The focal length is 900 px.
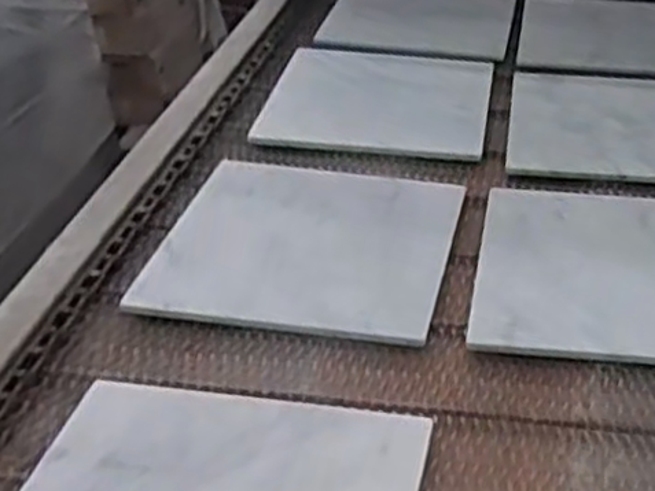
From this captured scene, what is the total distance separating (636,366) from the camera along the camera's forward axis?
81.3cm

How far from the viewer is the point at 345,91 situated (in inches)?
50.36

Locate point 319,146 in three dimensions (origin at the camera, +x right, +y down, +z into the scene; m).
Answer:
(-0.005, -0.122, 1.185)

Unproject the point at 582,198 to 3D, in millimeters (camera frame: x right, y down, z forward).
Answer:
(301, -57, 1050)

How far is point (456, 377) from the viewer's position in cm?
82.2

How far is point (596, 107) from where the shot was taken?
1.25 m

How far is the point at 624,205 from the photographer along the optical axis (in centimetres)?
103.4

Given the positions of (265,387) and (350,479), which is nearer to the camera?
(350,479)

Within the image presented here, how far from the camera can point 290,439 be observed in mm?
748

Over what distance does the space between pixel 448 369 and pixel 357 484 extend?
0.18 meters

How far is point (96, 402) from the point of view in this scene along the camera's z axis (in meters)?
0.81

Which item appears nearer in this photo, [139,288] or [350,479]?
[350,479]

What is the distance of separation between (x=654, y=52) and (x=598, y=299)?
65.7 centimetres

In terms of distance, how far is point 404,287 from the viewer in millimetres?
918

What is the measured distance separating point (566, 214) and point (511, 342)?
233 mm

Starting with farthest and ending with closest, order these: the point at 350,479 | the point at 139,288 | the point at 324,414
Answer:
the point at 139,288, the point at 324,414, the point at 350,479

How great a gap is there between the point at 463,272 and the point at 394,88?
1.381 ft

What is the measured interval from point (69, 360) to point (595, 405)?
0.48 metres

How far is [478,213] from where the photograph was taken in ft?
3.49

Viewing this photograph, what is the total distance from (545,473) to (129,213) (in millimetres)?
584

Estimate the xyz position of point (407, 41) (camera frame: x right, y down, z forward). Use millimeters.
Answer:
(131, -316, 1472)

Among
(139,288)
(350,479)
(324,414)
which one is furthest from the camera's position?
(139,288)
